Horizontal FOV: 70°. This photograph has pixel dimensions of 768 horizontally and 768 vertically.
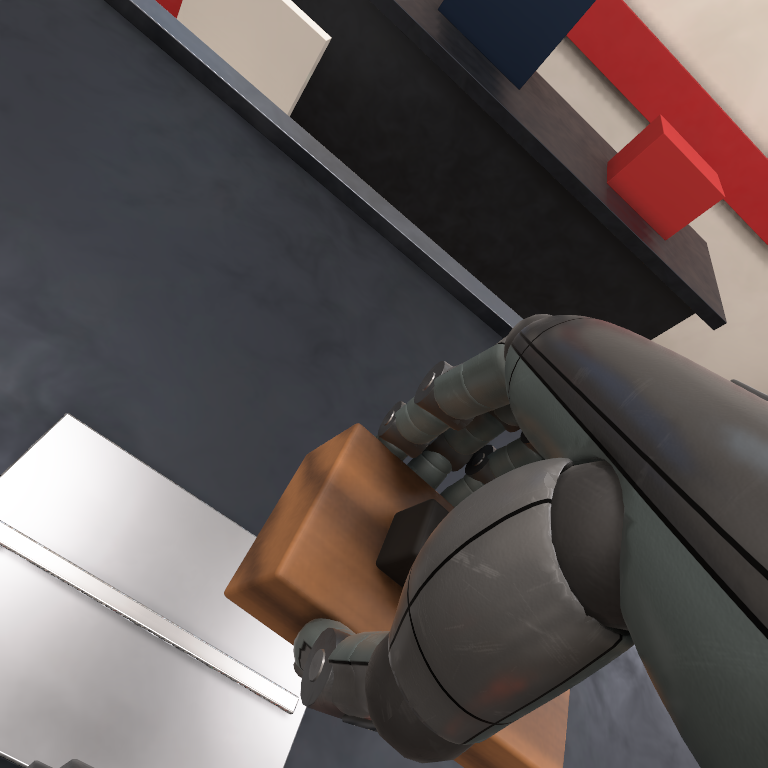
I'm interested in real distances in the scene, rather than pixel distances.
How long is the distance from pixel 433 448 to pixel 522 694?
0.138 metres

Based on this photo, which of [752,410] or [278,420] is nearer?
[752,410]

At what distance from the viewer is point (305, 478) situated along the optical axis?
21.3cm

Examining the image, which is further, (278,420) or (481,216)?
(481,216)

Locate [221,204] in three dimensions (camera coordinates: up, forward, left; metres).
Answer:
(0.201, 0.606, 0.182)

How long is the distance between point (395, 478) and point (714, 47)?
2.570 m

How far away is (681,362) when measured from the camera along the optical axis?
97 millimetres

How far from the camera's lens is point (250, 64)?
120.6cm

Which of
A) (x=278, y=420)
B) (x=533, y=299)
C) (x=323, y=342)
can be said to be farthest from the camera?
(x=533, y=299)

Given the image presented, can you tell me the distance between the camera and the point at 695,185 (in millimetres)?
1467

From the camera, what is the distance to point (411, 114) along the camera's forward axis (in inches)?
58.16

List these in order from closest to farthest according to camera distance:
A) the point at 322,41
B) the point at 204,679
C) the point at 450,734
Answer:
the point at 450,734
the point at 204,679
the point at 322,41

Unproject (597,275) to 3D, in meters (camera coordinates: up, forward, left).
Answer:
(0.322, 1.610, -0.633)

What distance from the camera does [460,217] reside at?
162.4 cm

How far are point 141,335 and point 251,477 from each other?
6.13 inches

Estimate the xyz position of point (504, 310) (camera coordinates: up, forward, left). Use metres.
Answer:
(0.108, 0.798, -0.177)

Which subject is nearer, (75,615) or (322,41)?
(75,615)

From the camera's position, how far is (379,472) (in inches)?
8.25

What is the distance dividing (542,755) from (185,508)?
0.295 metres

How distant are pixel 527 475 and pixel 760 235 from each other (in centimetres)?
288.3

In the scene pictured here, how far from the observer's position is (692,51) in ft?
6.802

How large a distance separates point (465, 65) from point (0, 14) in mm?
1060

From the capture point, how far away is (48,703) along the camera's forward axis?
0.308 metres
